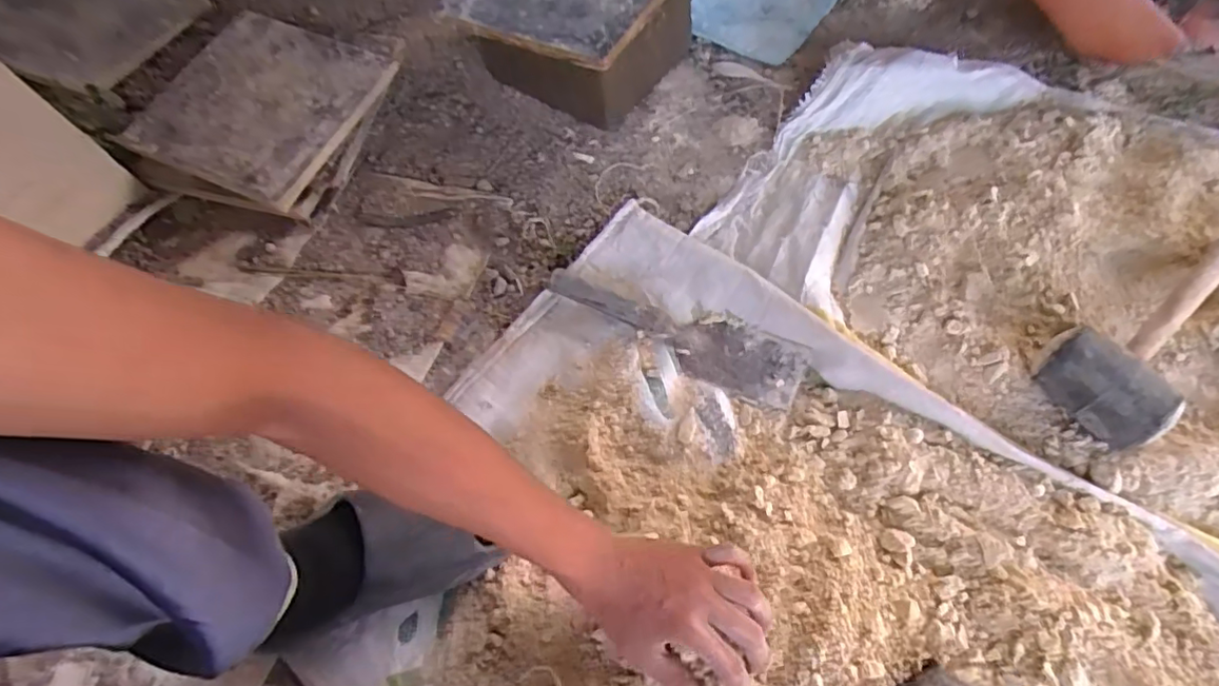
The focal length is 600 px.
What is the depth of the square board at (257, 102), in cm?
74.9
